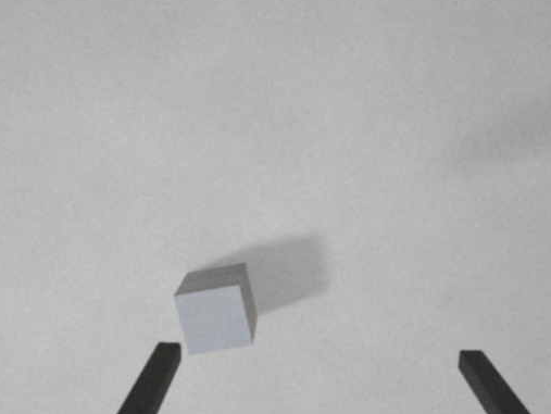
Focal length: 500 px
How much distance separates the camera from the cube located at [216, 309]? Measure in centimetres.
Somewhere near 22.2 cm.
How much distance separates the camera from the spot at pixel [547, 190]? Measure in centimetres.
Somewhere near 23.4 cm.
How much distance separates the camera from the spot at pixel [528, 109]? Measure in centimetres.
Somewhere near 22.6 cm.
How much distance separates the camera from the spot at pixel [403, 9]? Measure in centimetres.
Somewhere near 21.9 cm.
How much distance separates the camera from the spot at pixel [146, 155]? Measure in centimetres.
Somewhere near 23.8 cm.
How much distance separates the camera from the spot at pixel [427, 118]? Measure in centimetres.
Somewhere near 22.9 cm.
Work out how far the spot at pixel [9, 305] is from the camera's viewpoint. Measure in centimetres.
It's 25.7 cm away.
